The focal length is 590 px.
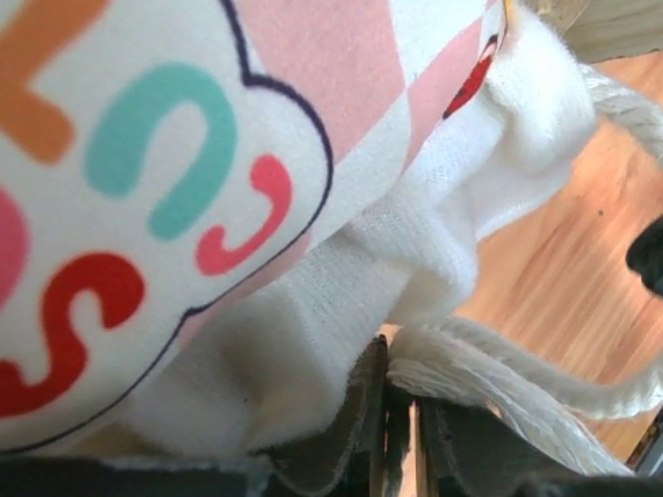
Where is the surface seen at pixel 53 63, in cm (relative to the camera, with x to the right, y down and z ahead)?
(-1.4, -1.0, 3.3)

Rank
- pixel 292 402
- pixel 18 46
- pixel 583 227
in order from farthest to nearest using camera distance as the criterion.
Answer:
pixel 583 227
pixel 292 402
pixel 18 46

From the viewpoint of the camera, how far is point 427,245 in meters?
0.09

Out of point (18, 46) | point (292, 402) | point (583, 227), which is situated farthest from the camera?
point (583, 227)

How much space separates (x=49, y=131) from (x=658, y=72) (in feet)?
1.20

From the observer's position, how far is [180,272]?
0.145 feet

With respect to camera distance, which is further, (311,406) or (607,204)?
(607,204)

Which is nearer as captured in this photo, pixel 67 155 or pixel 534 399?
pixel 67 155

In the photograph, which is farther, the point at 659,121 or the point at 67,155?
the point at 659,121

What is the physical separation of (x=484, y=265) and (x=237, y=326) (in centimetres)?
20.6

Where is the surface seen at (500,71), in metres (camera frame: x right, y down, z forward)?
(0.026, -0.027, 0.088)

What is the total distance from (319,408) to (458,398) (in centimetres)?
2.6

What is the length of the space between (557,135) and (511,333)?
203mm

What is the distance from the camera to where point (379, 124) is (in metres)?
0.06

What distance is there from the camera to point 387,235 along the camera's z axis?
0.09 meters

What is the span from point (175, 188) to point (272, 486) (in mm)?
21

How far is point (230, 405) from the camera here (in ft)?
0.27

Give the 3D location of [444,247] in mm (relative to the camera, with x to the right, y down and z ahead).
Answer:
(18, 0, 91)

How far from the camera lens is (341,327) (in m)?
0.09

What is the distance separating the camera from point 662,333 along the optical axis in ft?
1.16

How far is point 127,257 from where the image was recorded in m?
0.04

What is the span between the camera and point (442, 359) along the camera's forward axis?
103mm
